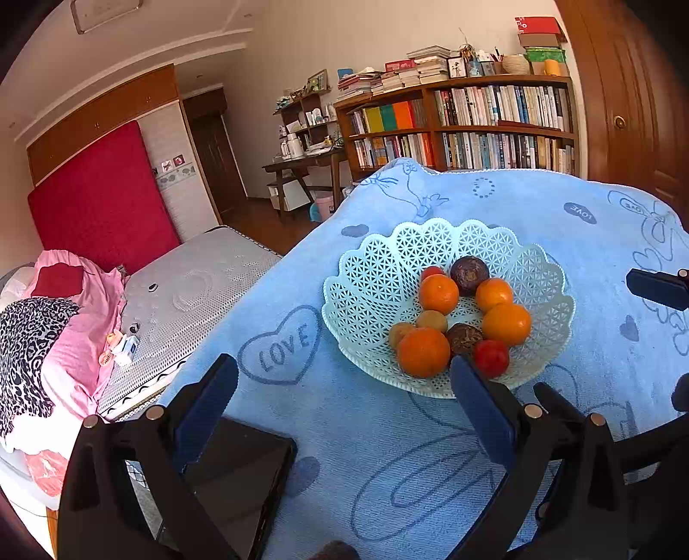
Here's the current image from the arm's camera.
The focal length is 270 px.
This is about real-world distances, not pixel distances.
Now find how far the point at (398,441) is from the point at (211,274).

55.7 inches

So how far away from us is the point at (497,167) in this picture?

44.5 inches

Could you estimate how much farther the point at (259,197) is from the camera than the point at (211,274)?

131.5 inches

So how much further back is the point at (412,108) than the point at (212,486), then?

48.0 inches

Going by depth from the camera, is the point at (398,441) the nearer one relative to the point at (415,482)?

no

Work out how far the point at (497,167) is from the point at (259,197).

172.8 inches

